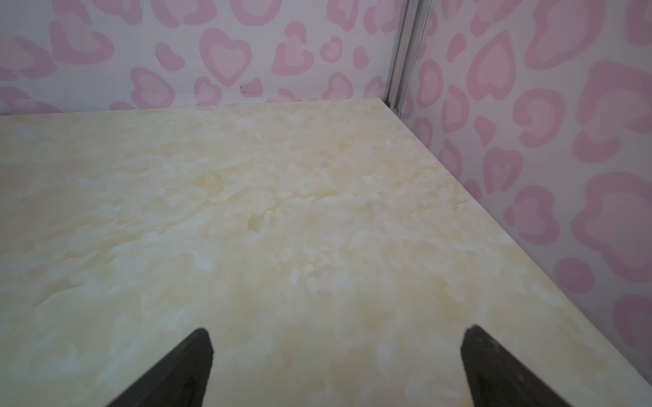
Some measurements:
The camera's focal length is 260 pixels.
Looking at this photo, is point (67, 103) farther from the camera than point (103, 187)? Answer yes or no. yes
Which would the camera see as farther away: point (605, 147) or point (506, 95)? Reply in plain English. Point (506, 95) is farther.
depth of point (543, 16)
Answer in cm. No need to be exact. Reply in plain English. 25 centimetres, roughly.
